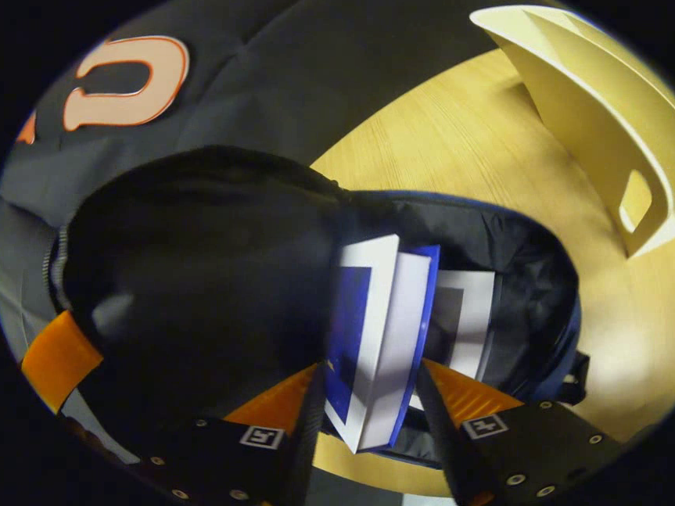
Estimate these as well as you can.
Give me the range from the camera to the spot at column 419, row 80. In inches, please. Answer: I'd estimate 13.5 inches.
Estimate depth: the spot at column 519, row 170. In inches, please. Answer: 8.3 inches from the camera.
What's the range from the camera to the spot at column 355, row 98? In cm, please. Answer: It's 38.9 centimeters away.
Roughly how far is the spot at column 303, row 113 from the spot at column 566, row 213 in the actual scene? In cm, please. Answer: It comes to 44.9 centimeters.
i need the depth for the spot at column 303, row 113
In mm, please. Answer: Its depth is about 399 millimeters.
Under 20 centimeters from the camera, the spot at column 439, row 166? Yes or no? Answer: no
